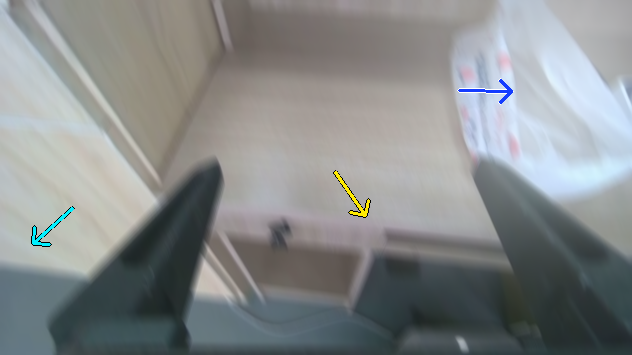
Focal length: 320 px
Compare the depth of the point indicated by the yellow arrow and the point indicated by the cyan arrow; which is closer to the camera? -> the point indicated by the yellow arrow
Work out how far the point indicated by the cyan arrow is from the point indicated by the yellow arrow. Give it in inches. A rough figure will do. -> approximately 30 inches
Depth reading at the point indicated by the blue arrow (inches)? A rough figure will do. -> approximately 16 inches
